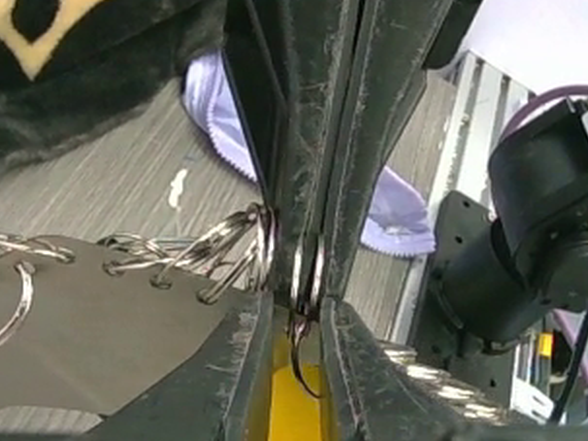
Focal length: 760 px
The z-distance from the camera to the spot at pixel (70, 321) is 15.2 cm.
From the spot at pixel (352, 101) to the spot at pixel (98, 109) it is 32.7 cm.
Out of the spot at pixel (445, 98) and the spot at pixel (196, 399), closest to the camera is the spot at pixel (196, 399).
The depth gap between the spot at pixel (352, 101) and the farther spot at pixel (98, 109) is 29.9 cm.
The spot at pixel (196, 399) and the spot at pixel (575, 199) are 31.7 cm apart.
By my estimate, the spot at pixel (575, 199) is 36.9 cm from the camera.
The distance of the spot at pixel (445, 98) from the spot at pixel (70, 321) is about 54.3 cm.
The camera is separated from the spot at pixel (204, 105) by 48.5 cm.
